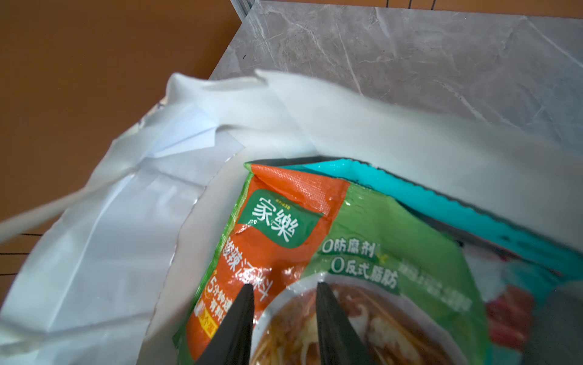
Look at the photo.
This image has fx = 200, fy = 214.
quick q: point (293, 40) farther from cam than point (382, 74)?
yes
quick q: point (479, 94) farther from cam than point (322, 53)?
no
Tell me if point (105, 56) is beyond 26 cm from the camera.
yes
